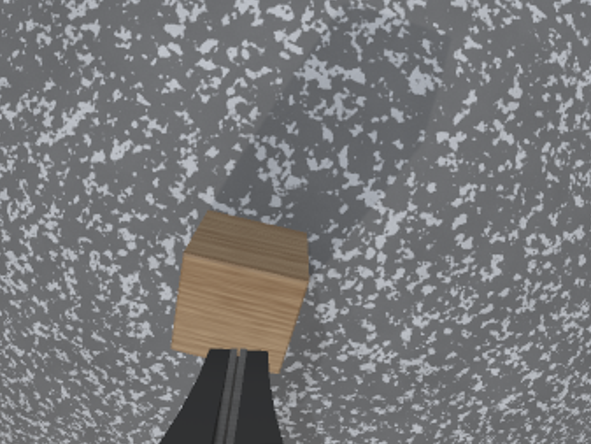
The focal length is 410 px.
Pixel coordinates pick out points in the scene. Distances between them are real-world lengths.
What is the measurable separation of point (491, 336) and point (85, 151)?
208 mm

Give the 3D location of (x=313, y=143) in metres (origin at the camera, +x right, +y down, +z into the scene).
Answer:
(0.007, -0.030, 0.155)

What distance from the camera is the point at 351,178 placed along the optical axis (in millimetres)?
160

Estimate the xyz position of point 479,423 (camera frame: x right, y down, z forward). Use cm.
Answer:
(11.3, 11.9, 21.3)

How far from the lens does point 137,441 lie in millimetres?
221

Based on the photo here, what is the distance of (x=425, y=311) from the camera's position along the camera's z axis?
18.2 cm

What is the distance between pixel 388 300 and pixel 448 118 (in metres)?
0.083

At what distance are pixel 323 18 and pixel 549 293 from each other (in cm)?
16.4

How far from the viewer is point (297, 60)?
0.143m

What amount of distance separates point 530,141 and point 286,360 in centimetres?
14.9

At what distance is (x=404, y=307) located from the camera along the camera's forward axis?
18.1 cm

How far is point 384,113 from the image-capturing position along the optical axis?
0.150 meters

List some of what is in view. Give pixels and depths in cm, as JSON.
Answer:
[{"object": "cube", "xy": [241, 288], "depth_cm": 13.1}]

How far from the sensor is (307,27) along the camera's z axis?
0.139 meters

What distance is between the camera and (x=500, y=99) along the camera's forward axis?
0.481ft
